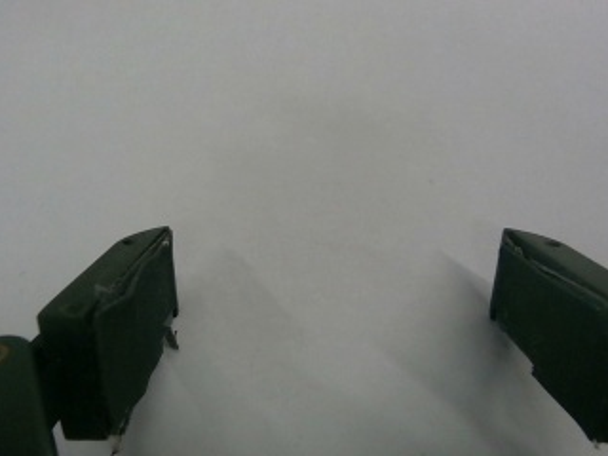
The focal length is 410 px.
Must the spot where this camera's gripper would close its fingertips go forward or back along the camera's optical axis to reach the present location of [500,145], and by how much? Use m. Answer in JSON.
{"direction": "forward", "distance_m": 0.020}

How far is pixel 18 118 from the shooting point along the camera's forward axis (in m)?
0.13

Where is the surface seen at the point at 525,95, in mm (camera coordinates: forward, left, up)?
(144, -77, 46)

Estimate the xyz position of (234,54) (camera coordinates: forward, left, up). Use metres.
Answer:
(0.150, 0.025, 0.064)

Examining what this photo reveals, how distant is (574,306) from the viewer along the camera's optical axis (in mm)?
65

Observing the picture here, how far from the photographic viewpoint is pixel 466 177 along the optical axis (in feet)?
0.41

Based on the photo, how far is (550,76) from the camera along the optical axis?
149mm

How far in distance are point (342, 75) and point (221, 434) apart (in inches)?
4.66

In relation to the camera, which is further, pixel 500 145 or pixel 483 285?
pixel 500 145

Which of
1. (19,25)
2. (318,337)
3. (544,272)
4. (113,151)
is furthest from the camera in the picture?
(19,25)

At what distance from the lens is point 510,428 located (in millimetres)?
93

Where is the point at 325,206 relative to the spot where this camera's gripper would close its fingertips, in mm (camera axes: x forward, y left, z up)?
(7, 1, 13)

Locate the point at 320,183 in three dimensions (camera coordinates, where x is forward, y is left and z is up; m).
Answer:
(0.124, -0.005, 0.013)

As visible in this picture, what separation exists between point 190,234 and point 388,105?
7.8cm

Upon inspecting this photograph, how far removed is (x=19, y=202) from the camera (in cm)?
11.8

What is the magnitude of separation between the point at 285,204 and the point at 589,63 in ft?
0.42

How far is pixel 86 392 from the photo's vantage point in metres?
0.06

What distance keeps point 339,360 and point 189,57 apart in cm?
11.7

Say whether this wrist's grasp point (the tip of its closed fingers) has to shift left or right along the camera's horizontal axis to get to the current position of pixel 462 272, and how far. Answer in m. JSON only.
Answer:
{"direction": "right", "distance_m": 0.035}

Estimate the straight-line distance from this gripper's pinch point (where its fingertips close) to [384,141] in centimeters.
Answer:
4.3

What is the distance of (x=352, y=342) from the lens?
0.10 m

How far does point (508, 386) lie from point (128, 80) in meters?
0.15

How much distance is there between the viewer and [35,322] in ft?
0.33

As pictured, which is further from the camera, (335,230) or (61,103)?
(61,103)

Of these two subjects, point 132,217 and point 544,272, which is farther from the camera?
point 132,217

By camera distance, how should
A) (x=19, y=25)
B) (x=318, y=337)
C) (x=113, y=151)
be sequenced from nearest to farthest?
1. (x=318, y=337)
2. (x=113, y=151)
3. (x=19, y=25)

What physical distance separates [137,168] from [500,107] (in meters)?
0.12
